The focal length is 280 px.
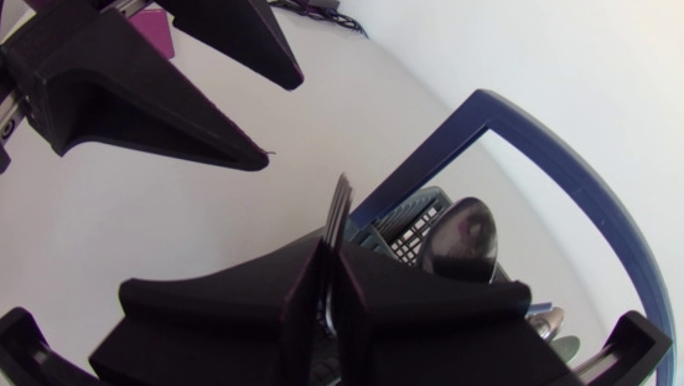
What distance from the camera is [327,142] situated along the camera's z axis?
0.365 meters

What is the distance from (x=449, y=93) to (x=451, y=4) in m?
0.230

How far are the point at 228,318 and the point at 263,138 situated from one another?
30.3 cm

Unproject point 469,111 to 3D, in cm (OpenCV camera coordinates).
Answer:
(4.4, -2.7, 8.6)

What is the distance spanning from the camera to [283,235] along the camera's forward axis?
25.6cm

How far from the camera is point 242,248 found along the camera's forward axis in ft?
0.755

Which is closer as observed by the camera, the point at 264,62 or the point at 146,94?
the point at 146,94

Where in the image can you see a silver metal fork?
(338,209)

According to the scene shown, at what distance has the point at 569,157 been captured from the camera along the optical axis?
0.215ft

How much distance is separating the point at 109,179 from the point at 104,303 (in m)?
0.121

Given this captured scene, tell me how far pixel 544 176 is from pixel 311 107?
502 millimetres

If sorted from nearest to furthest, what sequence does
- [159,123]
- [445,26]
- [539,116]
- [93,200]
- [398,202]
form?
[159,123], [398,202], [93,200], [539,116], [445,26]

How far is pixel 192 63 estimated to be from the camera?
1.155ft

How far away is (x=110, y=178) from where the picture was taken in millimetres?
203

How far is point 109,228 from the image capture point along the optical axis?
0.588ft

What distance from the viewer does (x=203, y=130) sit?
0.074 metres

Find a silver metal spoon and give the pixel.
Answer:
(464, 238)

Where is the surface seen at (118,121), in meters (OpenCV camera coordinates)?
(-0.075, -0.023, 0.071)

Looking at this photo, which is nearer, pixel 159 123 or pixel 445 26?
pixel 159 123
